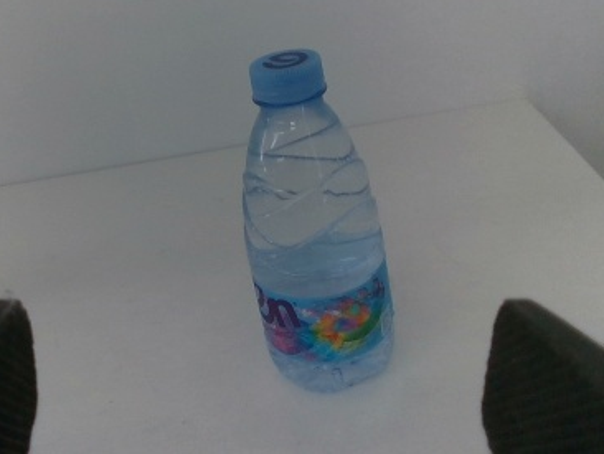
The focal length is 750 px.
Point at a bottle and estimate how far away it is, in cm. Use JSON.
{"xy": [311, 217], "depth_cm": 33.1}
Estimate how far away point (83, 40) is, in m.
0.626
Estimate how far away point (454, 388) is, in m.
0.358
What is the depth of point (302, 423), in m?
0.355
